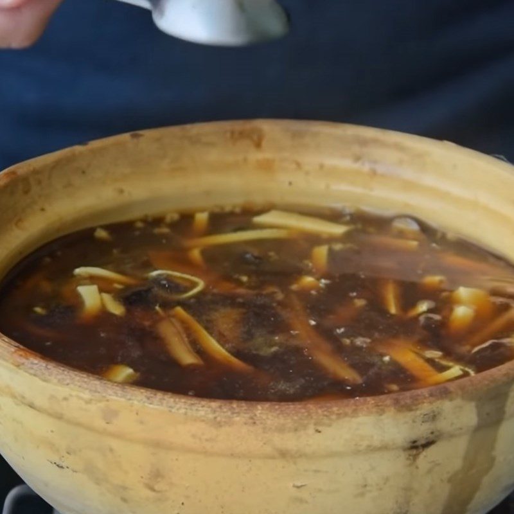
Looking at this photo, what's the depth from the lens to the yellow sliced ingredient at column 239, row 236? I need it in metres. 0.702 metres
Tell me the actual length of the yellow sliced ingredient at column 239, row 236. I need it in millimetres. 53 millimetres
